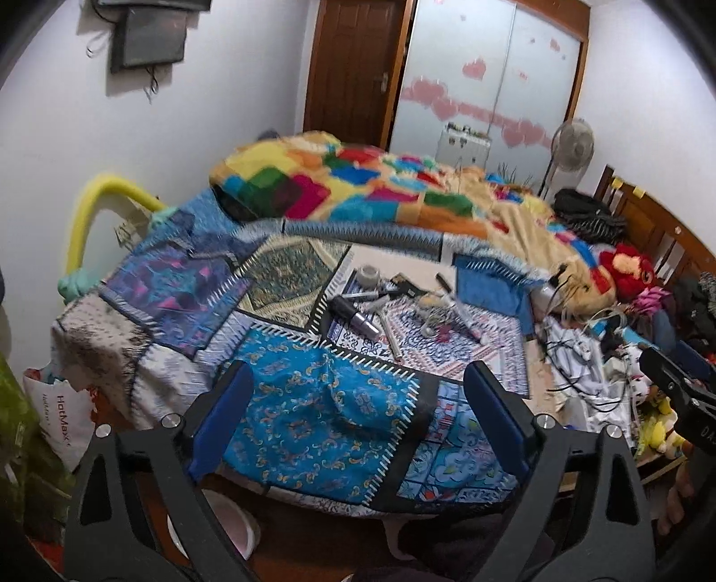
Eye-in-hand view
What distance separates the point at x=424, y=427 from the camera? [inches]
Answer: 11.9in
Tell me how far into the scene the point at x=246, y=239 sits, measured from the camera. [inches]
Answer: 21.3in
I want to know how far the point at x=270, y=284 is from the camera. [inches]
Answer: 17.4in
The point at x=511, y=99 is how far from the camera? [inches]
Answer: 59.7in
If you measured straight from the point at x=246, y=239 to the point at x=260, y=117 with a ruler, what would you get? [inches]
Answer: 71.9in
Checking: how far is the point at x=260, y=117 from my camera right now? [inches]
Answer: 69.4in
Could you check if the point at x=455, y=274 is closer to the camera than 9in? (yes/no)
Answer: no
